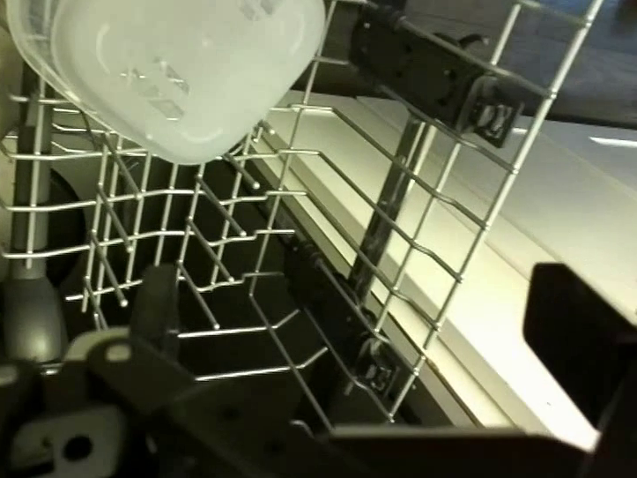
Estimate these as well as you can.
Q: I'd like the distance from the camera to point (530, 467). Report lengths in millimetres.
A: about 96 mm
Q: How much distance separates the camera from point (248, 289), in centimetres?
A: about 60.8 cm
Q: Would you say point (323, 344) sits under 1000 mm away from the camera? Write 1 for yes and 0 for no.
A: 1
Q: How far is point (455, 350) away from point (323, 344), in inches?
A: about 4.3 in
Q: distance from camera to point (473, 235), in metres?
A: about 0.741 m
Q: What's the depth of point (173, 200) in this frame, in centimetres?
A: about 52.0 cm
